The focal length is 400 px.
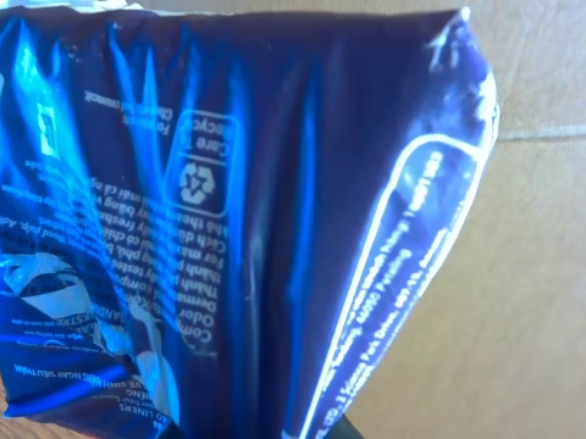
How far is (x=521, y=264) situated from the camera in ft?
0.984

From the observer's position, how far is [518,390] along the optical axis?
0.402 metres

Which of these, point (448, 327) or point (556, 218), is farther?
point (448, 327)

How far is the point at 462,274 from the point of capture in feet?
1.000

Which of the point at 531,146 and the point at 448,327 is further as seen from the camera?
the point at 448,327

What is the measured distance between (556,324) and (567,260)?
0.075 metres

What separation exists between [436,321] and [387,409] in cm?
14.3

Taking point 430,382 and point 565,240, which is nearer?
point 565,240

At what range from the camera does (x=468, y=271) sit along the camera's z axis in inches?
11.93

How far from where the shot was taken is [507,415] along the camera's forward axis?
16.99 inches

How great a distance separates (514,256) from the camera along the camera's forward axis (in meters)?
0.295

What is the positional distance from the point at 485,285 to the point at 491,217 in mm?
68

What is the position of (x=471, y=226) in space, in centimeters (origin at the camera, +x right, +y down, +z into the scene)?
(11.9, 0.4, 27.6)

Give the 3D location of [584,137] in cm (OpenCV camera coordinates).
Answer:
(16.5, -4.7, 23.8)

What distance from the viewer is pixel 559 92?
0.221m

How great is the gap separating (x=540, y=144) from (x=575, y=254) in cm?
10.5

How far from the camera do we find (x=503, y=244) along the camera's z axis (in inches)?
11.32
